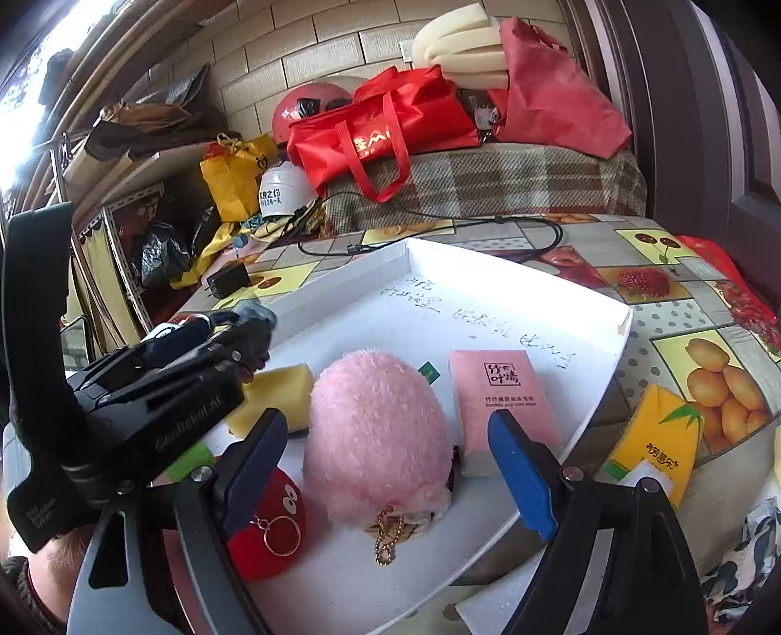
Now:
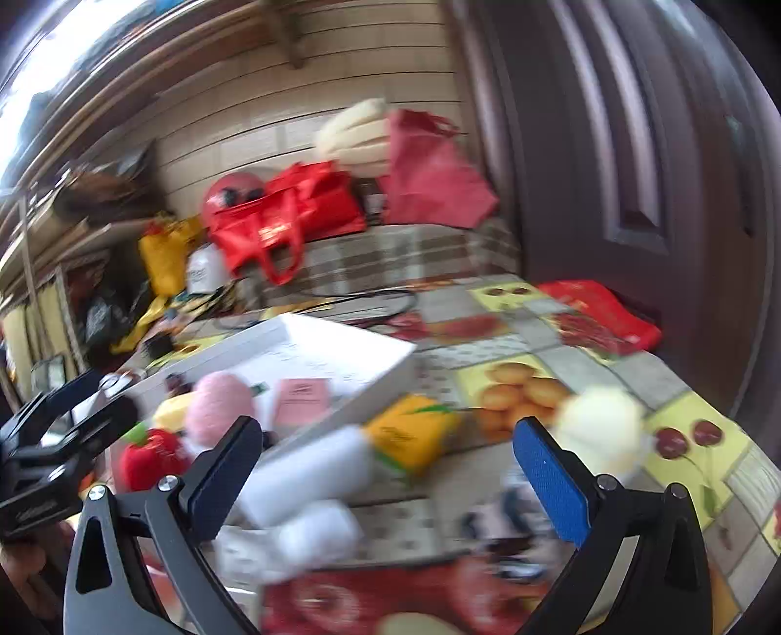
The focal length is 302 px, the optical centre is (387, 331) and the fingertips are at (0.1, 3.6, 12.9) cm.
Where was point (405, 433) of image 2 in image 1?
[667, 455]
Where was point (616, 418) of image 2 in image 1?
out of view
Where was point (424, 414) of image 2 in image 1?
[676, 423]
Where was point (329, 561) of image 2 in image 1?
out of view
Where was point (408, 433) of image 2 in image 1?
[669, 455]
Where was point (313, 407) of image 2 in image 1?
[533, 411]
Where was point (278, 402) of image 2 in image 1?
[468, 397]
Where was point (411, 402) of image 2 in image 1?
[656, 401]
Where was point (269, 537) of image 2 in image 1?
out of view
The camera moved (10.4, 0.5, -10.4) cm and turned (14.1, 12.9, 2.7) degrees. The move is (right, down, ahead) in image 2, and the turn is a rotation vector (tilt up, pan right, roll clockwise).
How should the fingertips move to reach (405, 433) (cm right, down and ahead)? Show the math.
Same point in image 1: (667, 455)
Lens distortion: too large to triangulate
Depth ≈ 20.3 cm
Right of the camera ≈ 1.3 cm
Down from the camera ≈ 7.2 cm
From the fingertips = (right, down, depth) − fingertips = (1.3, 7.2, 20.3) − (0.1, 3.6, 12.9) = (1.2, 3.6, 7.4) cm
Would the fingertips close on that exact spot? no
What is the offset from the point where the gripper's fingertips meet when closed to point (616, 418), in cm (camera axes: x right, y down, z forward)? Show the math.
Same point in image 1: out of view, so can't triangulate
Depth ≈ 14.4 cm
Right of the camera ≈ 14.5 cm
Down from the camera ≈ 5.5 cm
From the fingertips = (right, down, depth) − fingertips = (14.5, 5.5, 14.4) − (0.1, 3.6, 12.9) = (14.4, 1.9, 1.5) cm
Would the fingertips close on that exact spot? no
